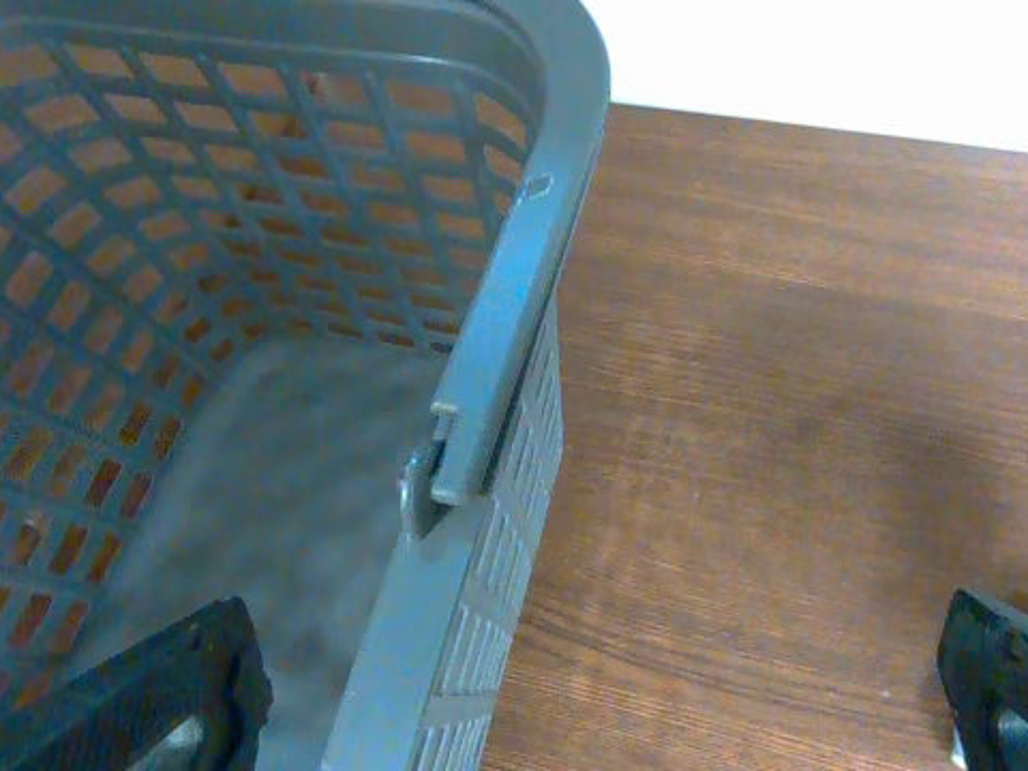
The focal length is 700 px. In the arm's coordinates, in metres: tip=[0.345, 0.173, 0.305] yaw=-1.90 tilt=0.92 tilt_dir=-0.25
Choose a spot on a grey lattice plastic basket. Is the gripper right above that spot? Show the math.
Grey lattice plastic basket: pixel (238, 178)
Spot straight below the gripper: (656, 709)
Error right in the picture ≈ -0.194 m
Error up in the picture ≈ 0.228 m
Picture right, in the arm's axes = (cos(yaw), sin(yaw)) = (cos(-1.90), sin(-1.90)) = (-0.323, -0.946)
Picture up, in the arm's axes = (-sin(yaw), cos(yaw)) = (0.946, -0.323)
Move = error right × picture right + error up × picture up = -0.194 × (-0.323, -0.946) + 0.228 × (0.946, -0.323) = (0.278, 0.110) m
Goal = tip + move = (0.345, 0.173) + (0.278, 0.110) = (0.623, 0.283) m
Length of the move = √(0.278² + 0.110²) = 0.299 m
Lined up (within 0.02 m)? 0.299 ≥ 0.02, so no
